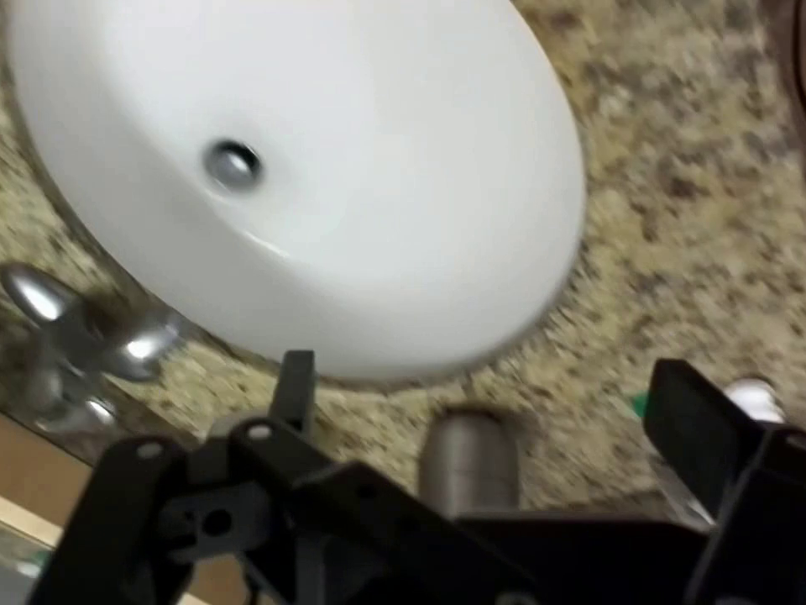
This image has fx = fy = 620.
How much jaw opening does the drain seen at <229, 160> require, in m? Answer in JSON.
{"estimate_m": 0.04}

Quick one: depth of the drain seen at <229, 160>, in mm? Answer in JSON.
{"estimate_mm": 412}

